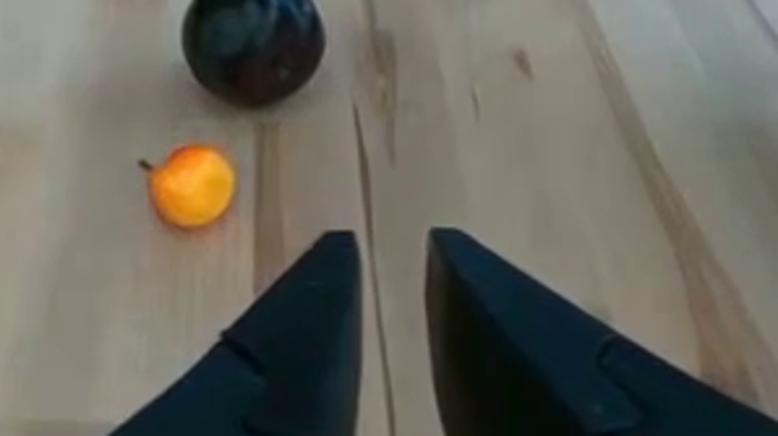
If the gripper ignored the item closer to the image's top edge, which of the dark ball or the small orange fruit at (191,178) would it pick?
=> The small orange fruit
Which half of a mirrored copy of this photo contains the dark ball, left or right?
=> Right
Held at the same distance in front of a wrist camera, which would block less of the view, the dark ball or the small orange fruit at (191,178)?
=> The small orange fruit
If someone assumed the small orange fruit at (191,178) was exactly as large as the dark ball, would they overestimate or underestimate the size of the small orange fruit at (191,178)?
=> Overestimate
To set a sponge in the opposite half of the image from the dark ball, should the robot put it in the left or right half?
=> Right
